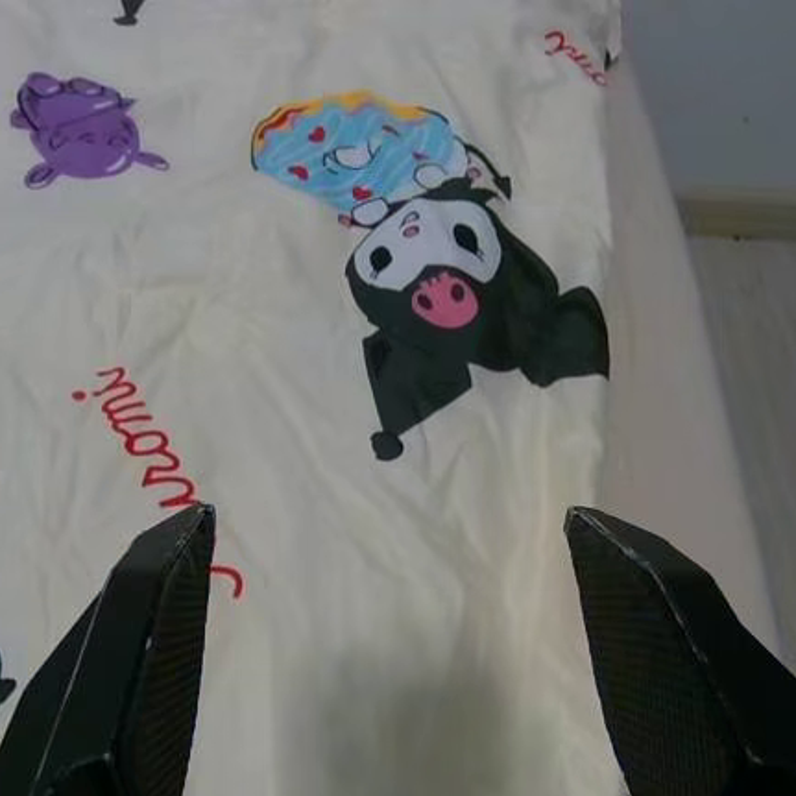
* **the pink snout located at (444, 300) camera distance:** 18 inches.
